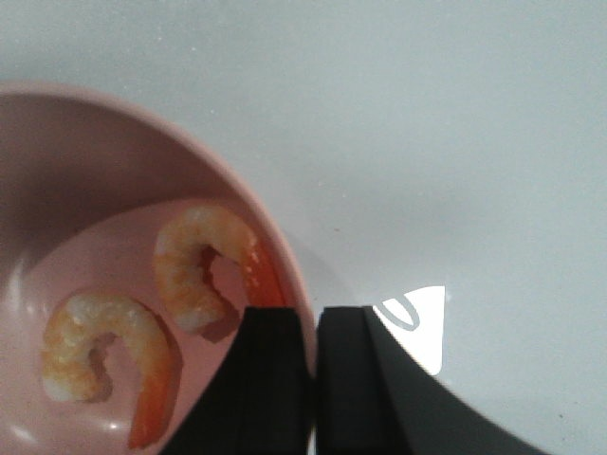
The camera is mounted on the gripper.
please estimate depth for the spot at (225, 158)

165 mm

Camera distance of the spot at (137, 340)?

162 mm

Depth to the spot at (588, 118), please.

163 mm

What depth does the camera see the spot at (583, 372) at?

173 mm

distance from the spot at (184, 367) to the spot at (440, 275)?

96 mm

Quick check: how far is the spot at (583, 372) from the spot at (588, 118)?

91 mm

